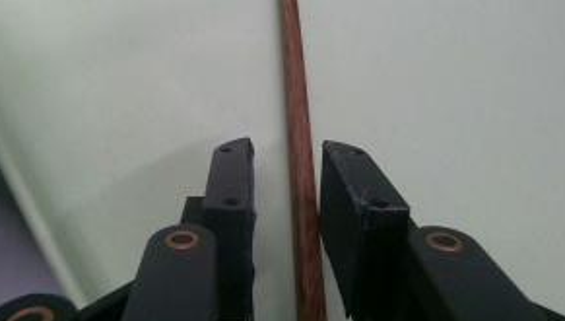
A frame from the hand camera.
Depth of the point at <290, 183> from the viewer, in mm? 113 millimeters
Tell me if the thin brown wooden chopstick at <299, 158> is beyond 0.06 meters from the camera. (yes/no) Yes
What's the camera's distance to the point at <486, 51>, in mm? 169 millimeters
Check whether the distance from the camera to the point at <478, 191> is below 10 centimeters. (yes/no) No
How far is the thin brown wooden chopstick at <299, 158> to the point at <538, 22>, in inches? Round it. 5 inches
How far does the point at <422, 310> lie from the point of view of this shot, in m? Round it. 0.07 meters
